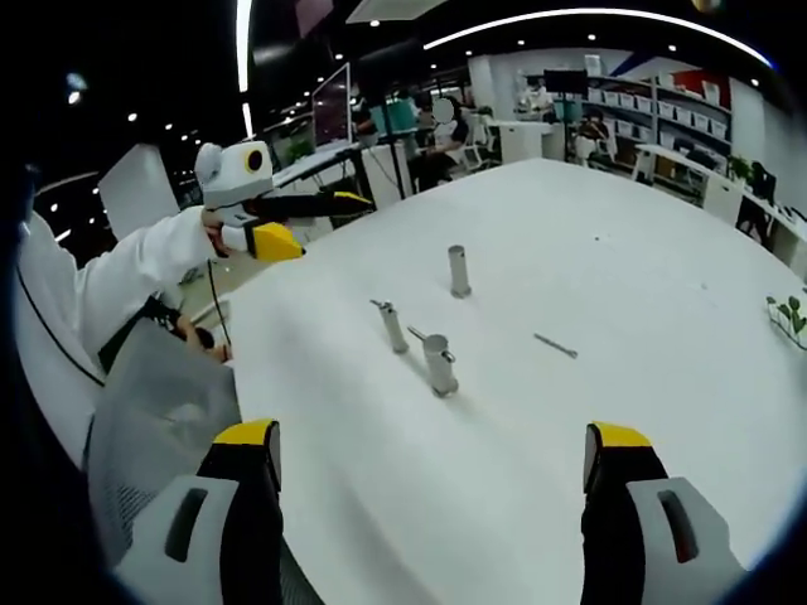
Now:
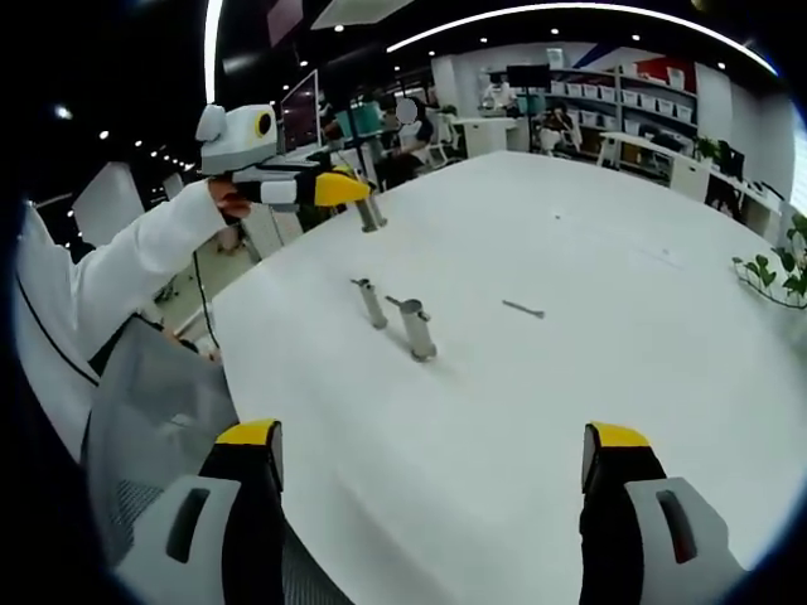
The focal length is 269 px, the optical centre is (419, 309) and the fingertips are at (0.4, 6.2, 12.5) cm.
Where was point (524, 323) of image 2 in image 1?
[556, 362]
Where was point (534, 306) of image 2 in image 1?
[566, 345]
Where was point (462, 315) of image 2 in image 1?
[489, 348]
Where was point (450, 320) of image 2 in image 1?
[477, 353]
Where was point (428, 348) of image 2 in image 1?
[449, 384]
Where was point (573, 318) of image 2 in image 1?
[606, 358]
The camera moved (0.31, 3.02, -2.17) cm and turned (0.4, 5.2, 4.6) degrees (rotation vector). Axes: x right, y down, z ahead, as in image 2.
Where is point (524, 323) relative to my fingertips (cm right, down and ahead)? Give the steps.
Same point in image 1: (556, 362)
Lens distortion: too large to triangulate
Estimated depth ≈ 27.2 cm
Right of the camera ≈ 11.3 cm
Down from the camera ≈ 1.5 cm
Offset = (right, down, depth) - fingertips = (11.3, 1.5, 27.2) - (0.4, 6.2, 12.5) = (10.9, -4.7, 14.7) cm
Would closing now pinch that exact spot? no
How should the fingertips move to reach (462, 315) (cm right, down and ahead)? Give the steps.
Same point in image 1: (489, 348)
Lens distortion: small
Corrected for the turn = (489, 348) rotated by (-0.4, -5.2, -4.6) degrees = (466, 344)
Parallax in y = 344 - 315 = 29 px
Pixels from centre = 344 - 309 = 35 px
Depth = (focal length * move down - pixels from centre * move ahead) / parallax = (269 * 3.02 - 35 * (-2.17)) / 29 = (812.38 - (-75.95)) / 29 = 888.33 / 29 = 30.6 cm
Right of the camera = (x - centre x) * depth / focal length = (462 - 419) * 30.6 / 269 = 4.9 cm
Down from the camera = (y - centre y) * depth / focal length = (315 - 309) * 30.6 / 269 = 0.7 cm
Offset = (right, down, depth) - fingertips = (4.9, 0.7, 30.6) - (0.4, 6.2, 12.5) = (4.5, -5.5, 18.1) cm
Would closing now pinch that exact spot? no
